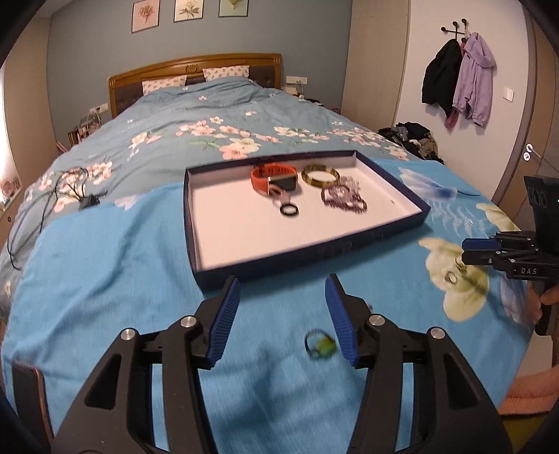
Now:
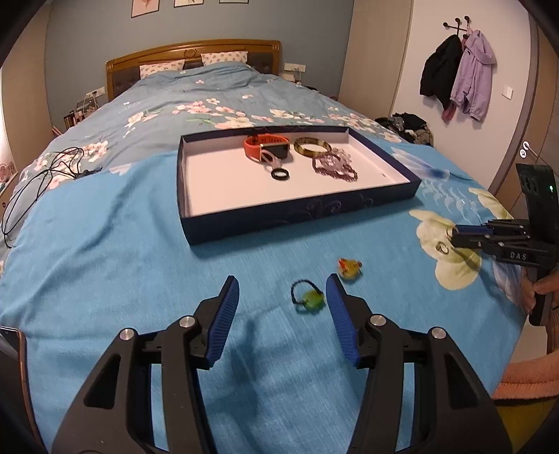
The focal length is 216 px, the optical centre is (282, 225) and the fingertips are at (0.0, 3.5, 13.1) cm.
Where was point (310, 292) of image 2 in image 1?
[322, 340]
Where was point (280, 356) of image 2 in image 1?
[295, 399]
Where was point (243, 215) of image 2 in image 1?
[255, 264]
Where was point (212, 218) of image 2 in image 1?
[224, 270]
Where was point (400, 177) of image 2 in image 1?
[409, 204]
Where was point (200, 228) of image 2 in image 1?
[212, 278]
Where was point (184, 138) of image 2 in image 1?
[189, 171]
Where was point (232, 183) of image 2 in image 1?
[241, 223]
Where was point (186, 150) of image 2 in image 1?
[192, 183]
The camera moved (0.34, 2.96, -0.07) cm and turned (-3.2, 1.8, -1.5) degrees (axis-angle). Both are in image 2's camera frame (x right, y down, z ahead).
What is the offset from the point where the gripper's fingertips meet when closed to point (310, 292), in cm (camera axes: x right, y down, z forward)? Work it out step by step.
In image 1: (322, 340)
Lens distortion: too large to triangulate
Depth ≈ 14.8 cm
Right of the camera ≈ 2.0 cm
Down from the camera ≈ 4.8 cm
From the fingertips = (right, down, depth) - fingertips = (2.0, 4.8, 14.8) - (0.0, 3.5, 13.1) = (2.0, 1.3, 1.7) cm
Between the fingers? maybe
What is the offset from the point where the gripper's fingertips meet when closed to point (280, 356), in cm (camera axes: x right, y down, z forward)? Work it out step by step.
In image 1: (295, 399)
Lens distortion: too large to triangulate
Depth ≈ 11.7 cm
Right of the camera ≈ -0.1 cm
Down from the camera ≈ 8.2 cm
From the fingertips = (right, down, depth) - fingertips = (-0.1, 8.2, 11.7) - (0.0, 3.5, 13.1) = (-0.1, 4.7, -1.4) cm
Between the fingers? no
